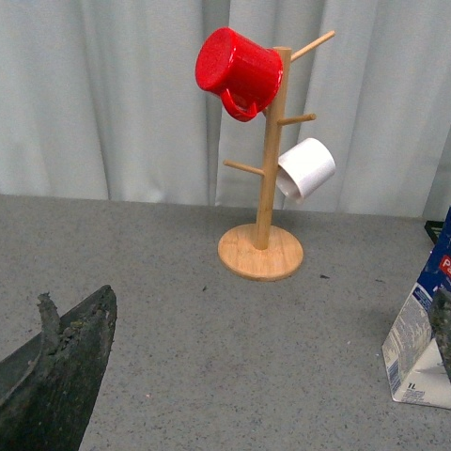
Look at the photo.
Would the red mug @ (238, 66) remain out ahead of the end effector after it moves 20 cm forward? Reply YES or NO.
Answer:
YES
